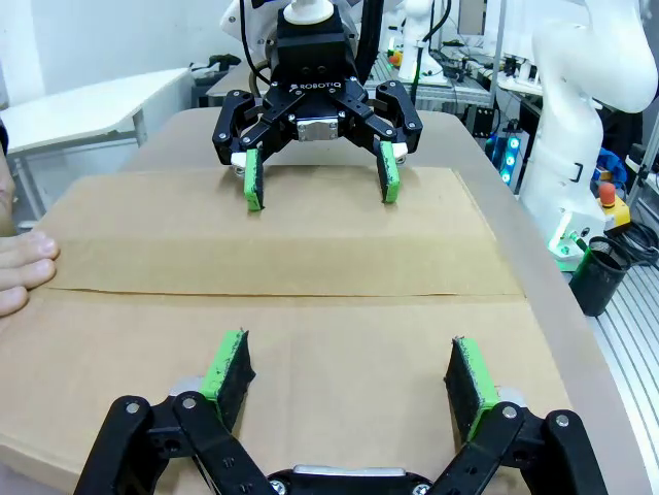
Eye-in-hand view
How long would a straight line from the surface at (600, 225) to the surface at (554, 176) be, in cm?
I get 15.9 cm.
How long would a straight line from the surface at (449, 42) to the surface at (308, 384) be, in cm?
I get 257.8 cm.
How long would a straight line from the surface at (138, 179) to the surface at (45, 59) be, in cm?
I get 163.4 cm.
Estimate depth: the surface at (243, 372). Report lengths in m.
It's about 0.130 m away.
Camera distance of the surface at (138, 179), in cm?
The surface at (138, 179) sits about 27.4 cm away.
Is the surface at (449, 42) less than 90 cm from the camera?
no
